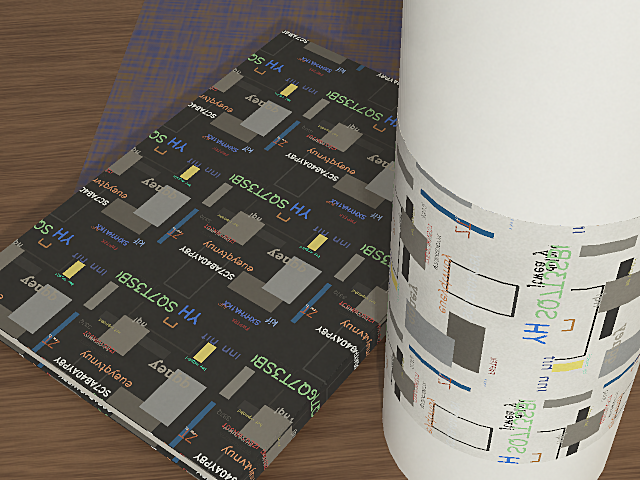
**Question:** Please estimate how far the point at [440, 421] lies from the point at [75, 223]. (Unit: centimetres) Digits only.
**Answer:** 20.1

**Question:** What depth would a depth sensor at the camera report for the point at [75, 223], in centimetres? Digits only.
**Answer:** 48.1

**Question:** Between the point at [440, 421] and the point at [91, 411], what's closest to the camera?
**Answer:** point at [440, 421]

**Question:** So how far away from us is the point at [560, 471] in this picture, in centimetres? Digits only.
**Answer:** 37.3

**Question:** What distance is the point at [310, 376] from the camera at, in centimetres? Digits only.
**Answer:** 42.3

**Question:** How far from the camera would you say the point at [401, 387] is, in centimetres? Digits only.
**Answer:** 37.5

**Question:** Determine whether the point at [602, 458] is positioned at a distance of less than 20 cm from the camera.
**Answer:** no

